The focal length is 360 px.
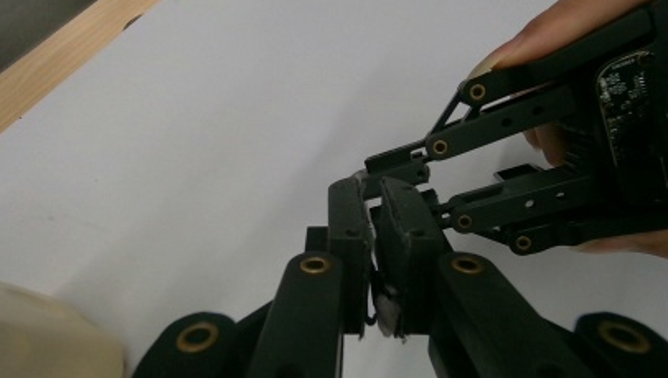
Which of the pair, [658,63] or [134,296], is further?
[134,296]

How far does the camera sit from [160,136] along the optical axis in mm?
271

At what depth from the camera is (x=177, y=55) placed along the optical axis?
31.2cm

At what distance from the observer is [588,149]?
0.123 meters

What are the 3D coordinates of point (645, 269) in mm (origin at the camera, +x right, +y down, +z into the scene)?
(179, 46, 204)

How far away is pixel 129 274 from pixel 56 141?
0.136m

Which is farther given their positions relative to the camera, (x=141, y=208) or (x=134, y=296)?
(x=141, y=208)

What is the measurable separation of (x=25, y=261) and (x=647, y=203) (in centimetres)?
32.6

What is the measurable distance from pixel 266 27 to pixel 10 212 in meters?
0.244

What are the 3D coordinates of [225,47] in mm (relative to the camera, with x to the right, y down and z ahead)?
(-96, -125, 313)

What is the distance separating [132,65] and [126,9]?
11.5 centimetres

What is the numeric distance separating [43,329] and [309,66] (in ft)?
0.790

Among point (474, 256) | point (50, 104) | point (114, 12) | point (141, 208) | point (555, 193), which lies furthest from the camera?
point (114, 12)

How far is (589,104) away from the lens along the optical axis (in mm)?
114

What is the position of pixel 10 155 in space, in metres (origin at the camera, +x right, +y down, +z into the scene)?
(-0.248, -0.025, 0.270)

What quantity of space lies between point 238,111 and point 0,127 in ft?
0.712

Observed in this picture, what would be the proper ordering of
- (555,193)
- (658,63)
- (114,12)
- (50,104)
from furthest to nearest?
(114,12) → (50,104) → (555,193) → (658,63)

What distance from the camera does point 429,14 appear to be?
1.049 ft

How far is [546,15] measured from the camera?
4.35 inches

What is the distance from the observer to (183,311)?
210mm

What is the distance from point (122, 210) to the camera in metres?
0.243

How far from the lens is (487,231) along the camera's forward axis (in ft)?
0.448

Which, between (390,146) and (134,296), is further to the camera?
(390,146)
